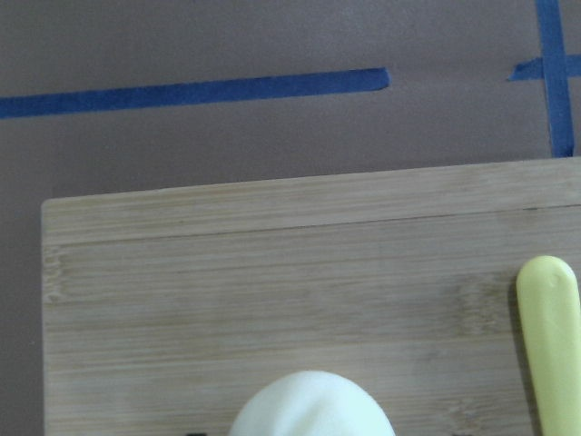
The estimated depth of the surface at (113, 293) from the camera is 0.165 metres.
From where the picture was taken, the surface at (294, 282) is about 0.163 metres away.
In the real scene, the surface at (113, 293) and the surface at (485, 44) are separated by 0.188 metres, point to point.
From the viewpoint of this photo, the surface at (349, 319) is 0.161 metres away.
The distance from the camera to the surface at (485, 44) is 0.183 metres.
